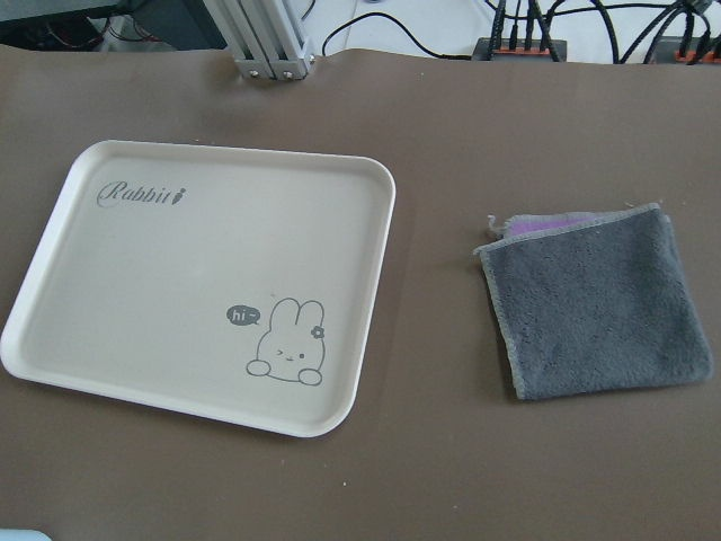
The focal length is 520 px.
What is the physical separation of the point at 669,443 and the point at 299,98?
0.39 m

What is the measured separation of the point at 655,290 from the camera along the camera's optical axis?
13.47 inches

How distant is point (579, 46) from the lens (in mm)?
532

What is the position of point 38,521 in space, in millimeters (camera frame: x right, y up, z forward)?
(-240, -187, 384)

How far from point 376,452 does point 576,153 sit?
267 mm

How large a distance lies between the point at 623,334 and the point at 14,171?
55.7 centimetres

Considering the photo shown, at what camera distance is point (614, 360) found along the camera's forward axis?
333mm

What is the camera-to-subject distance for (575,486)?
324 millimetres

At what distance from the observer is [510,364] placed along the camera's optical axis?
344mm

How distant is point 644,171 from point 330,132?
9.82 inches

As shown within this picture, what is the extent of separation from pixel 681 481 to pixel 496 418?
0.11 meters

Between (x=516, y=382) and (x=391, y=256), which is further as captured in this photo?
(x=391, y=256)

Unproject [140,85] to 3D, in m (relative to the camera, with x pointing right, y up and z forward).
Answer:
(-0.219, 0.182, 0.515)

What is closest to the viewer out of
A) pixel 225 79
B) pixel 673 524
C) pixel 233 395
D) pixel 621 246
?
pixel 673 524

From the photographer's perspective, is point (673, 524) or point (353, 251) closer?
point (673, 524)

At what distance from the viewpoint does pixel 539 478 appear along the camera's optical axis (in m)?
0.33

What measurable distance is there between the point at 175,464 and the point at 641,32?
567 mm

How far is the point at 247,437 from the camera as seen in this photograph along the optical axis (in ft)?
1.23

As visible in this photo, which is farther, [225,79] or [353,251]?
[225,79]

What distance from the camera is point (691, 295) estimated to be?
349mm

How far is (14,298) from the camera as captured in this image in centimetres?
45.8

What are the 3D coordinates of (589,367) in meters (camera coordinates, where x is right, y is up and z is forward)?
(0.146, -0.063, 0.333)

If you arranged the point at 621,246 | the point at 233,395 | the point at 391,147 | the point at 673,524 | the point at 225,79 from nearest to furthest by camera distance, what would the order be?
the point at 673,524, the point at 621,246, the point at 233,395, the point at 391,147, the point at 225,79
